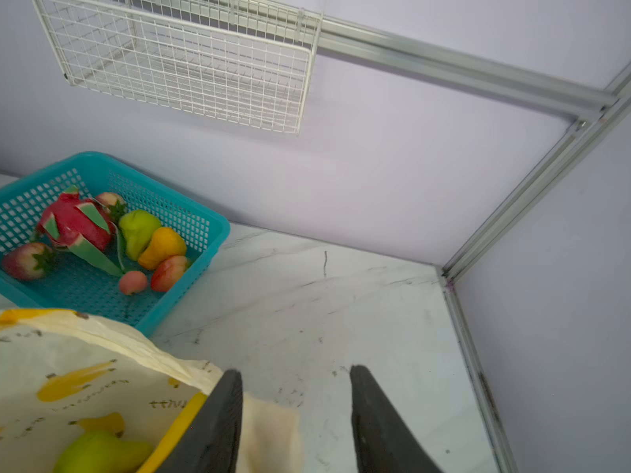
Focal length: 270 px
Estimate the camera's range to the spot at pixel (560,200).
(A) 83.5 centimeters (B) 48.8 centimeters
(B) 48.8 centimeters
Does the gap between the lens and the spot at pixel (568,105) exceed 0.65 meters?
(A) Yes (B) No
(B) No
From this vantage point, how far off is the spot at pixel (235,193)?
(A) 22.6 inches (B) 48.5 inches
(A) 22.6 inches
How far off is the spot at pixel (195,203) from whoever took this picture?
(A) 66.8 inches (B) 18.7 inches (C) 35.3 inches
(B) 18.7 inches
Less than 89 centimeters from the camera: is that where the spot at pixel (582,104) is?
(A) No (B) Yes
(B) Yes
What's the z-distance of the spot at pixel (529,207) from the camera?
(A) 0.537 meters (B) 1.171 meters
(A) 0.537 meters
